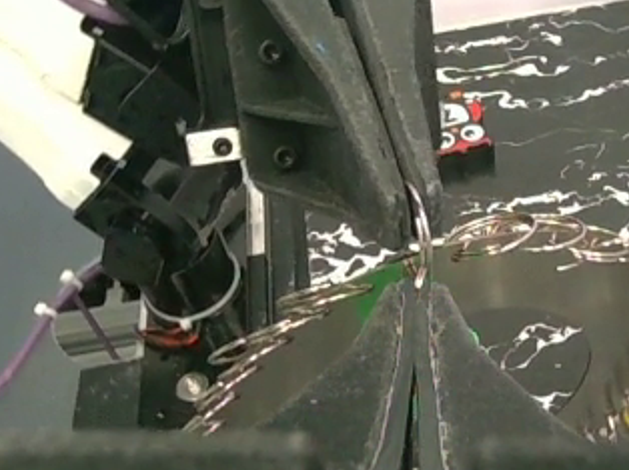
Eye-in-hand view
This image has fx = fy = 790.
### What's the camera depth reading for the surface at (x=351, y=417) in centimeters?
8.5 cm

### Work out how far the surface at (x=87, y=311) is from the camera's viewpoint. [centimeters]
56.8 cm

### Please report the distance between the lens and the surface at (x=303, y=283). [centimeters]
55.4 cm

